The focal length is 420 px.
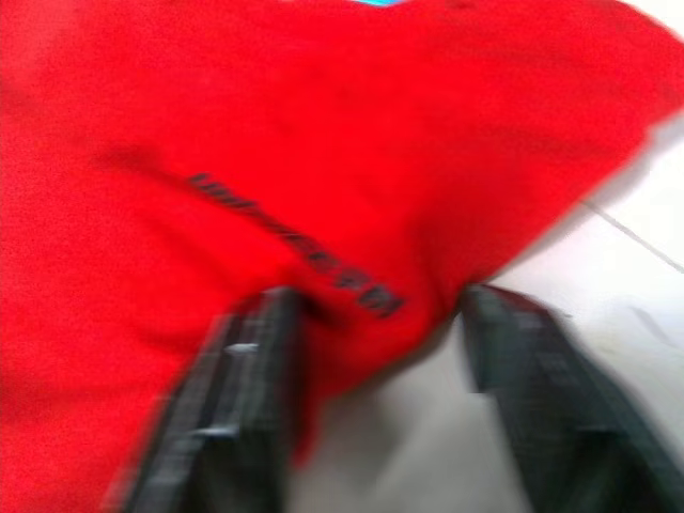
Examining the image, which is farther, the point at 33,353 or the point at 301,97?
the point at 301,97

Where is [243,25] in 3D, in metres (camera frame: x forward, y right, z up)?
(0.131, -0.031, 0.073)

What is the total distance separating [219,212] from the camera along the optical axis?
0.340 ft

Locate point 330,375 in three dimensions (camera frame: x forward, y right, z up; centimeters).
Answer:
(8.7, -0.2, -2.5)

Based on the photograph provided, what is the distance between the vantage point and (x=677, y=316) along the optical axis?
0.331 feet

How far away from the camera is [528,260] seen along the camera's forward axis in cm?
10.1

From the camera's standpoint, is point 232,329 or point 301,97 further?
point 301,97

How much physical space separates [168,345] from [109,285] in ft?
0.075

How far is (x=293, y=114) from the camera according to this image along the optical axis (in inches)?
4.48

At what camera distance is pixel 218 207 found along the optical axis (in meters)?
0.104

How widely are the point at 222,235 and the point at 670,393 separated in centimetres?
10.8

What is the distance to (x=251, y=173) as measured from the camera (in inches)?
4.23

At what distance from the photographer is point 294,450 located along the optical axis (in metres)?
0.080

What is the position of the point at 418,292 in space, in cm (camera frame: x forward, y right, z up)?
(9.2, 1.7, -0.8)

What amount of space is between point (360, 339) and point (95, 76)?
0.372 ft

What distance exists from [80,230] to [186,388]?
0.061m

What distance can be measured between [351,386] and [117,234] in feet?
0.223

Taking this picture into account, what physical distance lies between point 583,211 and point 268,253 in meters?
0.080

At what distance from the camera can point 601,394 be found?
0.063 meters

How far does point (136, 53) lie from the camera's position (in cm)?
12.7
